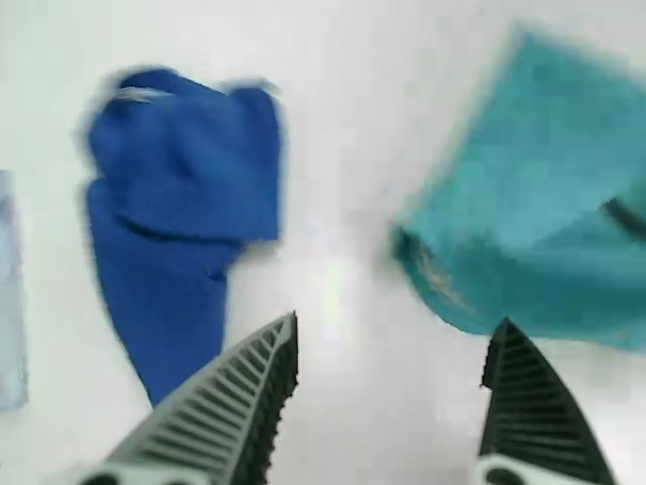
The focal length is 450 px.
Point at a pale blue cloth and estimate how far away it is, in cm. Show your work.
Position in the image: (9, 294)
Endpoints: (14, 209), (14, 409)
Span in pixels = 409 - 209 = 200 px
True span ≈ 17.1 cm
Depth = focal length · true span / span in pixels = 450 · 17.1 / 200 = 38.5 cm
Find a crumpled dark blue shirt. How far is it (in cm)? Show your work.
Position in the image: (182, 202)
Endpoints: (89, 235), (276, 239)
Span in pixels = √((276 - 89)² + (239 - 235)²) = 187 px
True span ≈ 13.2 cm
Depth = focal length · true span / span in pixels = 450 · 13.2 / 187 = 31.8 cm
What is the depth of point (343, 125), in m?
0.303
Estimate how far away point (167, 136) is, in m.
0.305
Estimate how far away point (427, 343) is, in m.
0.283
